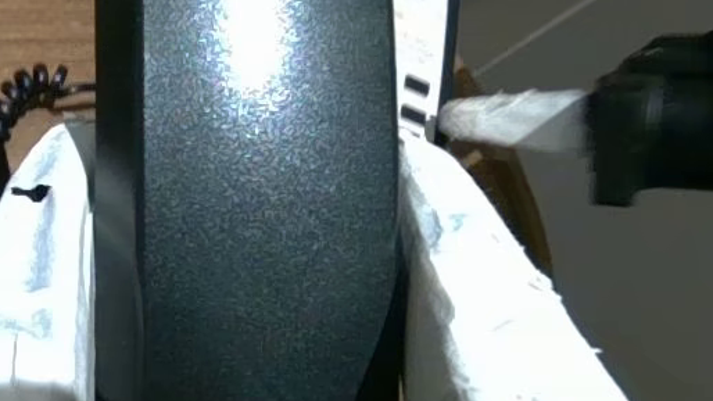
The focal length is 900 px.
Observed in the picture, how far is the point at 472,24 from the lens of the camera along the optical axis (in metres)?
1.03

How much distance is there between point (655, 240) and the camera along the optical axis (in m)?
1.01

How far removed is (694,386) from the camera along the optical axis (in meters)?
0.99

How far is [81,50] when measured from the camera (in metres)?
0.44

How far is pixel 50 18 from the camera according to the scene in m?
0.43

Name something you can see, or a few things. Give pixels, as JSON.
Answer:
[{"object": "handset", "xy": [243, 146]}]

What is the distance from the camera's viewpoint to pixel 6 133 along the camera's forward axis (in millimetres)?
394

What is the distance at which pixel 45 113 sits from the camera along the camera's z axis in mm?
412

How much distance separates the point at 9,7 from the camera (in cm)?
42.1
